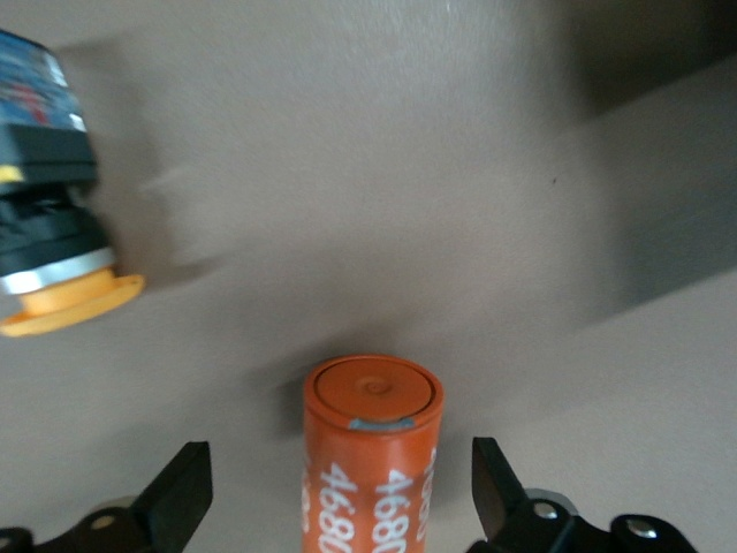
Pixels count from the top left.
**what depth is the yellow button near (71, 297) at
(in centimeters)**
Maybe 12.6 centimeters.

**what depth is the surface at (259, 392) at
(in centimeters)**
Maybe 16.8 centimeters.

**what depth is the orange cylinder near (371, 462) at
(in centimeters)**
Maybe 12.9 centimeters.

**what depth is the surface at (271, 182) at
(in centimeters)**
Maybe 14.6 centimeters.

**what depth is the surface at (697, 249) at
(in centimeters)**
Maybe 15.8 centimeters.

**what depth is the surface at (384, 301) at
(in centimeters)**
Maybe 16.0 centimeters.

